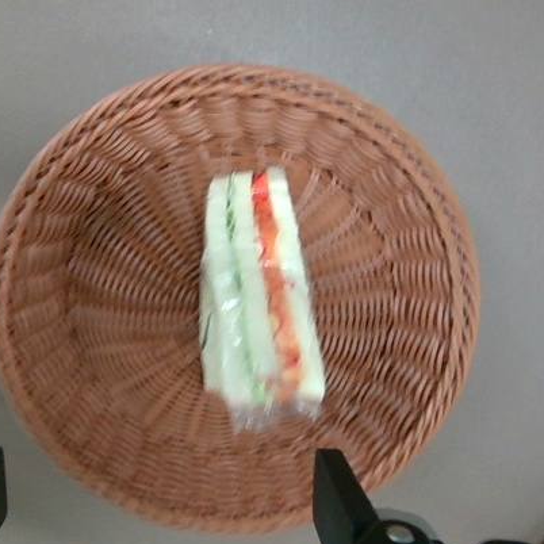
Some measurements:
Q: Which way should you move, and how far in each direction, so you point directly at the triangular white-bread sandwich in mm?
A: 41 mm to the right / 34 mm up
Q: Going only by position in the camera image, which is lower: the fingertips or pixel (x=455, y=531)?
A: pixel (x=455, y=531)
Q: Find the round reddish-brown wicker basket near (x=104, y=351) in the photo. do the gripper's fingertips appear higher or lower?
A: lower
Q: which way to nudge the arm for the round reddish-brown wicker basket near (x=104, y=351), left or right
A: left
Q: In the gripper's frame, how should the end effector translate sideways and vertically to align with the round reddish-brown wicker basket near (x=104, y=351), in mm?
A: 54 mm to the left / 23 mm down
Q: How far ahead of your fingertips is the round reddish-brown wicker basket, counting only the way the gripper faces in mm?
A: around 197 mm
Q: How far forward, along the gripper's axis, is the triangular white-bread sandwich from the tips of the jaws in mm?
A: around 109 mm
